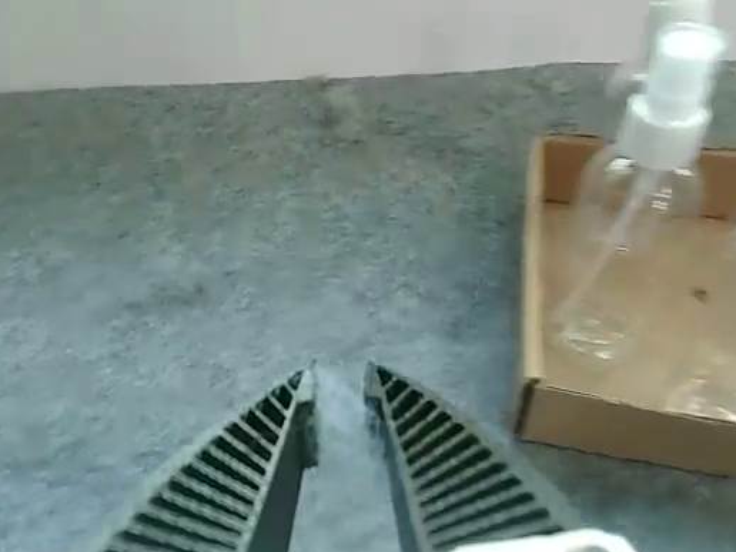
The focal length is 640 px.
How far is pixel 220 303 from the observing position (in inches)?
12.09

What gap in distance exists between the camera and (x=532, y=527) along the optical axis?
85 mm

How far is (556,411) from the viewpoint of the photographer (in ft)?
0.765

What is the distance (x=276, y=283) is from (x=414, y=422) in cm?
21.1

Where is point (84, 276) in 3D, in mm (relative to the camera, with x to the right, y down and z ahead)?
(-142, 0, 321)

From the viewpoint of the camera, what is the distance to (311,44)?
427mm

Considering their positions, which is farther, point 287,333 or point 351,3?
point 351,3

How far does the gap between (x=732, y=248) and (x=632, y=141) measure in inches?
5.75

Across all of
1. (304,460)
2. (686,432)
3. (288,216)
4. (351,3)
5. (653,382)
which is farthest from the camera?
(351,3)

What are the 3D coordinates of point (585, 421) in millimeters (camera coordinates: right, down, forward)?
(78, 52, 233)

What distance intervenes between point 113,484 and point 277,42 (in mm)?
297

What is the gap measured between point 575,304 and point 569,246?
0.126ft

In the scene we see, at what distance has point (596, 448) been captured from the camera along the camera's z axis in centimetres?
24.5

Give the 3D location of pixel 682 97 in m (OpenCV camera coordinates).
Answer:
(0.093, -0.053, 0.194)

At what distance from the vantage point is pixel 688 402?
0.868 feet

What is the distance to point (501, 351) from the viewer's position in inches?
11.18

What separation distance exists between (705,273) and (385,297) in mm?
152

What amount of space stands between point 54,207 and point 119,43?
13.3 centimetres

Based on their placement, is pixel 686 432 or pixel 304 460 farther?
pixel 686 432

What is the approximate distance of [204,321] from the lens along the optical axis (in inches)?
11.80

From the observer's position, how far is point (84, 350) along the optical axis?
290 mm

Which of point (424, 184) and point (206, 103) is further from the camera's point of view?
point (206, 103)

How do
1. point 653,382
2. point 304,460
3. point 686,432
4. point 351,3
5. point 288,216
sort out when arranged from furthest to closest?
point 351,3 → point 288,216 → point 653,382 → point 686,432 → point 304,460
